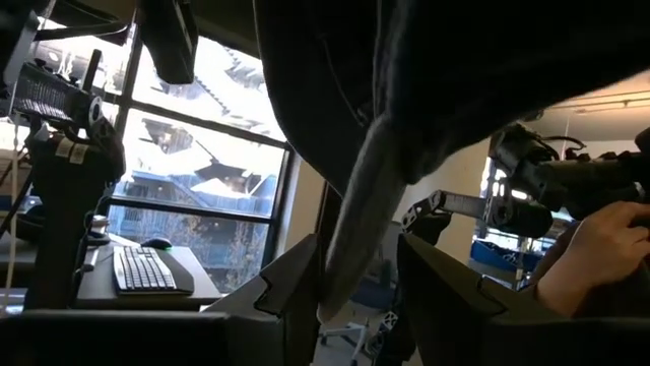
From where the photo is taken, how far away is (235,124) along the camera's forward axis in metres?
3.280

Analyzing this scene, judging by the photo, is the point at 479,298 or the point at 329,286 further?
the point at 329,286

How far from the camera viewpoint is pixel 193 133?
3098mm

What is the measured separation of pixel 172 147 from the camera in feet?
9.897

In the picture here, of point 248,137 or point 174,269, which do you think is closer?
point 174,269

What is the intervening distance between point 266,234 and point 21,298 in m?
2.765

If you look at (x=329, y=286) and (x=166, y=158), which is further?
(x=166, y=158)

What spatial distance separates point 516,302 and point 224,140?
3386 mm

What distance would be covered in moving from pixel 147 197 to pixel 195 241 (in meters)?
0.588

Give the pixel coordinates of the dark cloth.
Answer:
(354,203)

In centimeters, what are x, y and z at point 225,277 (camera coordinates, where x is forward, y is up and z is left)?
(327.4, -90.4, 102.1)

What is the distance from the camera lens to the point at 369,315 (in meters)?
2.655

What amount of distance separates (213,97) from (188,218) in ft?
3.896

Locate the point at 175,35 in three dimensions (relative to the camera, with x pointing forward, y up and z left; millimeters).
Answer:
(188, 87, 88)

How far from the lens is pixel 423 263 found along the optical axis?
83 mm

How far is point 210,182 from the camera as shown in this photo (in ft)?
10.488

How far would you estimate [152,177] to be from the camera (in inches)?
116.25

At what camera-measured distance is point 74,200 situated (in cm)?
38.5
